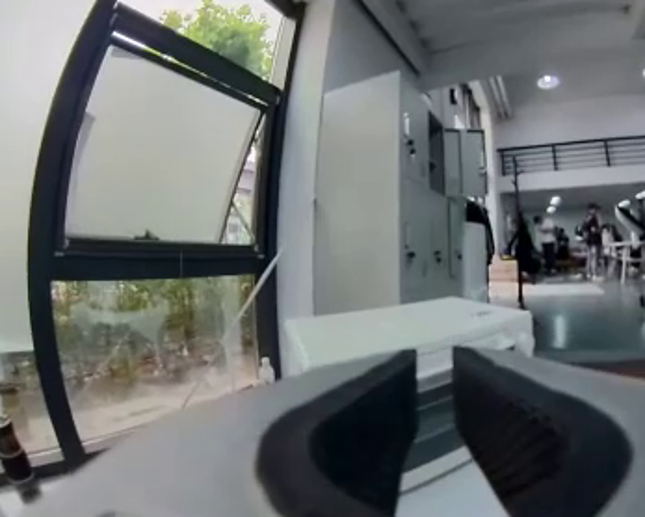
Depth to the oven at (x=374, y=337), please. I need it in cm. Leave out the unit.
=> 43
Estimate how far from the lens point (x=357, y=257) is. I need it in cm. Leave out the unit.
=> 108
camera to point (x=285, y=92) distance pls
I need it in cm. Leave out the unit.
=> 135
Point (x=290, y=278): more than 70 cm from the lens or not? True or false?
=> true
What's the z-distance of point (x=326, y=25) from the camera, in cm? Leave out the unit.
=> 121
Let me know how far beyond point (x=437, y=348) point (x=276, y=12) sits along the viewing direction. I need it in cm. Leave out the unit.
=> 93
